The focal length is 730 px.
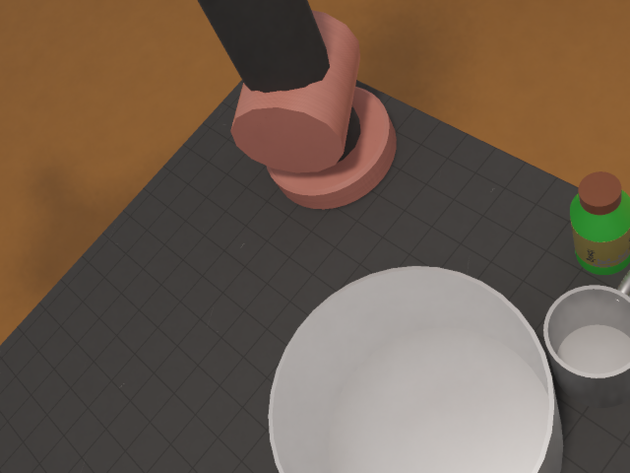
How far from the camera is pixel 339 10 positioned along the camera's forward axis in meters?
1.827

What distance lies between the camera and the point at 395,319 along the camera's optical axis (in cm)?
61.4

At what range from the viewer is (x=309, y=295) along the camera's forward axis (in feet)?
2.298

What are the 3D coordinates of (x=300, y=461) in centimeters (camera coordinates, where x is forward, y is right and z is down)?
(55.0, -1.1, 16.9)

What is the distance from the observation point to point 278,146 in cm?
66.9

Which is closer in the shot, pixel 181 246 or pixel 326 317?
pixel 326 317

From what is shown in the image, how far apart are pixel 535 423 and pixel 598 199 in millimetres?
180

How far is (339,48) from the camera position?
2.160 ft

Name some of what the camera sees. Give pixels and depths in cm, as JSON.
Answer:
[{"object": "bottle", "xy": [602, 224], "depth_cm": 54.2}, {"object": "mug", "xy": [599, 341], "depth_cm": 57.8}]

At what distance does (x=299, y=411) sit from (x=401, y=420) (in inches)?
3.59

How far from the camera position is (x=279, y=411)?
54.0cm

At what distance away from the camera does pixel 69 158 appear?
6.326 ft

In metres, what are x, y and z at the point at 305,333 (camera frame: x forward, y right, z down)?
(0.559, -0.007, 0.074)

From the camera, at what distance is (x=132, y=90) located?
1.967 m

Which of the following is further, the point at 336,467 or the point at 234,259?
the point at 234,259

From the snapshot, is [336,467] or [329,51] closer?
[336,467]

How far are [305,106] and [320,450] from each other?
28.5 cm

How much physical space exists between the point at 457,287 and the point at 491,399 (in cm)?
10.8
